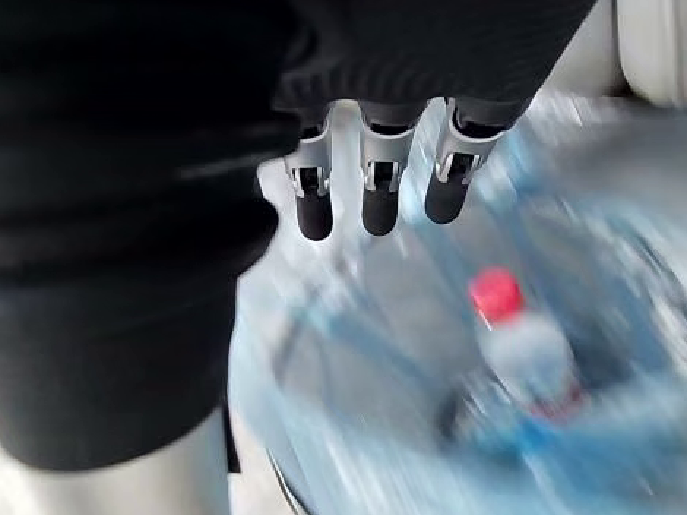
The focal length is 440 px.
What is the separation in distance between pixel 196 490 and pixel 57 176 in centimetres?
5.5

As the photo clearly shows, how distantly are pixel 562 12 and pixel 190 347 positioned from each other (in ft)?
0.251

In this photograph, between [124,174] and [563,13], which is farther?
[563,13]

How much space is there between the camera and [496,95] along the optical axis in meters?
0.089

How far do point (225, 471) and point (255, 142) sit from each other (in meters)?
0.059

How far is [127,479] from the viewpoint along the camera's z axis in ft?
0.215

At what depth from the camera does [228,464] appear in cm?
8.3

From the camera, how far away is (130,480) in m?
0.066

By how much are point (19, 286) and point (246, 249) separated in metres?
0.025

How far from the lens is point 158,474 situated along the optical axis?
2.66 inches

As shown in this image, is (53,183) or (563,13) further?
(563,13)

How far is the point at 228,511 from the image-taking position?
0.281ft

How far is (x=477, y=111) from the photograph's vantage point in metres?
0.097

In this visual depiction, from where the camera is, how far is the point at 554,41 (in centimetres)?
7.9

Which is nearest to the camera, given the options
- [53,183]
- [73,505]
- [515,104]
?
[53,183]

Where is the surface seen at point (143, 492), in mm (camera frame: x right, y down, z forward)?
(-30, 35, 68)

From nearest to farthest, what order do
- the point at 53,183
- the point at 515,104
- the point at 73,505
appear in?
1. the point at 53,183
2. the point at 73,505
3. the point at 515,104

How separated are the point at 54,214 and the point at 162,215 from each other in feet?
0.035

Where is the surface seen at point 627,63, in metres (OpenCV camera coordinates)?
(0.229, -0.156, 0.349)

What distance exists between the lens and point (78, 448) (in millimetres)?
60

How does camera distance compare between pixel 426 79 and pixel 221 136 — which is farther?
pixel 426 79

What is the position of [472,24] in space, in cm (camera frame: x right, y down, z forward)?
(1.9, -3.5, 6.6)

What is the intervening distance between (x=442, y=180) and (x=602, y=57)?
31.5 centimetres
